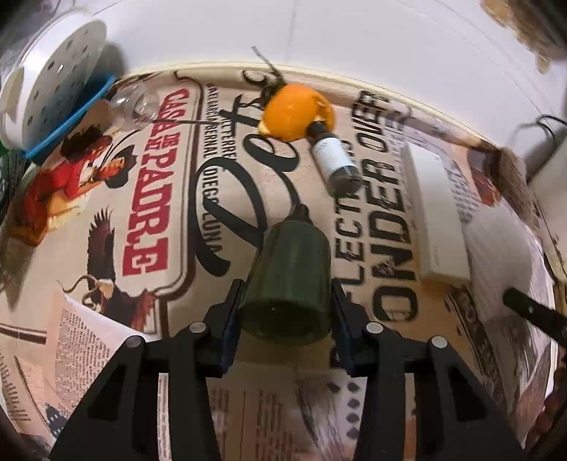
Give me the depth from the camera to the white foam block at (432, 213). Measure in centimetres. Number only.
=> 16.5
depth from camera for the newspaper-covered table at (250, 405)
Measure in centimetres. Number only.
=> 9.9
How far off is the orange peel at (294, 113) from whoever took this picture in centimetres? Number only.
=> 18.4
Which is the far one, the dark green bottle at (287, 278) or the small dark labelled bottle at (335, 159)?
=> small dark labelled bottle
